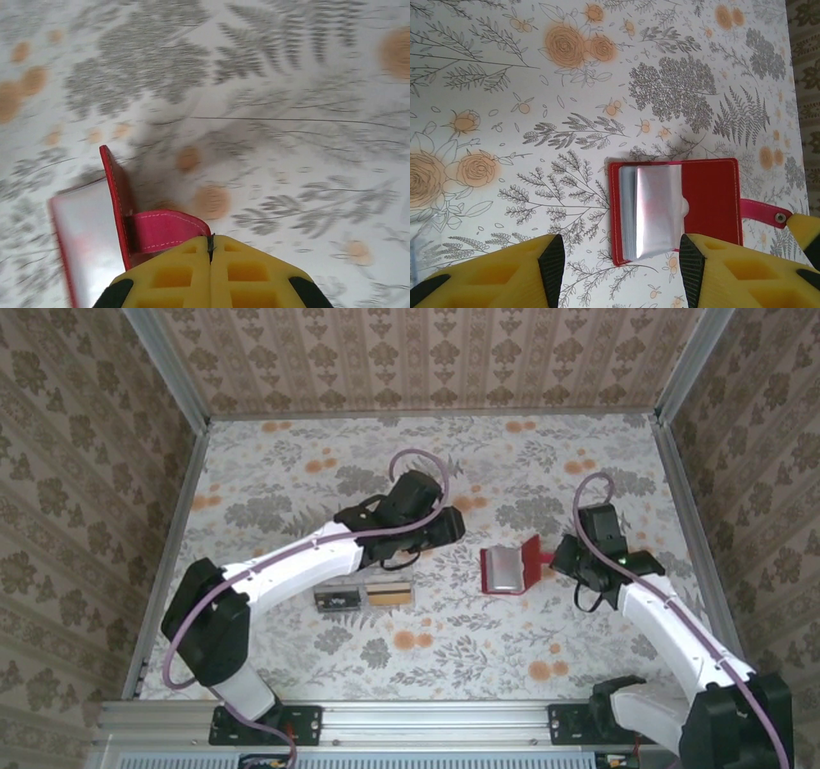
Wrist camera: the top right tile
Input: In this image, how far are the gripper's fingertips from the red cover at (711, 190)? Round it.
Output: Straight-line range from the fingertips to the red cover at (711, 190): 21 centimetres.
